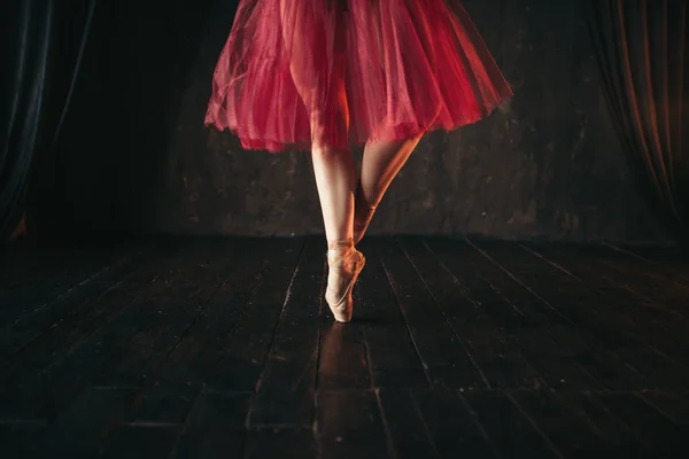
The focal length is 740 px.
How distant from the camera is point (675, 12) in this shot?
2715 millimetres

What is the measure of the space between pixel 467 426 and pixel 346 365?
14.1 inches

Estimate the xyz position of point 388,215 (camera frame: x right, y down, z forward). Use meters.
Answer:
(0.19, -0.06, 3.14)

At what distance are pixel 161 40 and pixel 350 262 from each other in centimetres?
173

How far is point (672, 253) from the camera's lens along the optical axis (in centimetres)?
285

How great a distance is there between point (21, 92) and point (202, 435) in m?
1.91

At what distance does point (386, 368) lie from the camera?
4.54 ft

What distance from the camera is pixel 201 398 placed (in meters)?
1.21

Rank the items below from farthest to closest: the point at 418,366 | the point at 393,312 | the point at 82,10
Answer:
the point at 82,10, the point at 393,312, the point at 418,366

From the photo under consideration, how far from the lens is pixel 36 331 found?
162 centimetres

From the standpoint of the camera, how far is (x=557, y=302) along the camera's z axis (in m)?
1.99

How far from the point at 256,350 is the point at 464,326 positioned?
51 centimetres

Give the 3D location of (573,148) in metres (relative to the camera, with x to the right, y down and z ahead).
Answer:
(0.96, -0.34, 3.09)

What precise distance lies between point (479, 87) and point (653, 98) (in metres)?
1.10

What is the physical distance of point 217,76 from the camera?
76.7 inches

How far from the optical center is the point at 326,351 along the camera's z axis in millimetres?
1501

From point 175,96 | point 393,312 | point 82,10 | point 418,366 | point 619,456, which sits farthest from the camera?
point 175,96

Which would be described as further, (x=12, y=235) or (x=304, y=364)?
(x=12, y=235)

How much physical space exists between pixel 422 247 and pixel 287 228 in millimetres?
602

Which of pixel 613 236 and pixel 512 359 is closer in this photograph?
pixel 512 359

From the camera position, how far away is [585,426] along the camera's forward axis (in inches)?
43.5

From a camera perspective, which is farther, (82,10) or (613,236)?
(613,236)

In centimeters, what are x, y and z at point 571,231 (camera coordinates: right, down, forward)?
(96, 1, 313)
